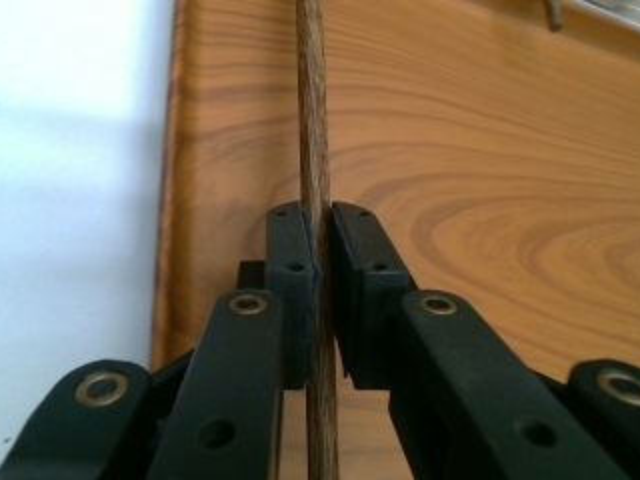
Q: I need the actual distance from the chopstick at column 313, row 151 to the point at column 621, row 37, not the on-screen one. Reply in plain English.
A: The distance separating the chopstick at column 313, row 151 and the point at column 621, row 37 is roughly 21.4 cm.
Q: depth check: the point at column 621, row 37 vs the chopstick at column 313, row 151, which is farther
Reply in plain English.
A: Of the point at column 621, row 37 and the chopstick at column 313, row 151, the one sitting further away is the point at column 621, row 37.
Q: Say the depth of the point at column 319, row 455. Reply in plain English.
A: In this image, the depth of the point at column 319, row 455 is roughly 8.7 cm.
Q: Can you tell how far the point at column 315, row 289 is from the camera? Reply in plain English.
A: The estimated depth of the point at column 315, row 289 from the camera is 8.5 cm.
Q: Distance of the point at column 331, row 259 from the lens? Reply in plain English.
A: In camera coordinates, the point at column 331, row 259 has a depth of 9.8 cm.
